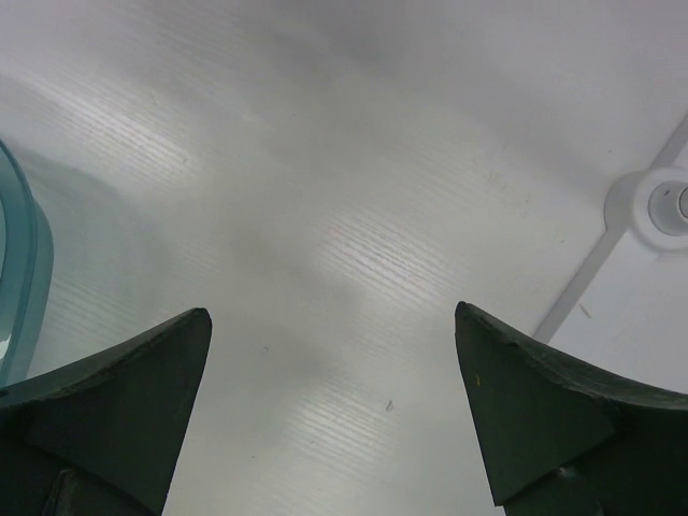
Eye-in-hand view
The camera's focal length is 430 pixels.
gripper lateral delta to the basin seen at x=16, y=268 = 14.3 centimetres to the left
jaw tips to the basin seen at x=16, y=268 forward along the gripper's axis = 3.8 centimetres
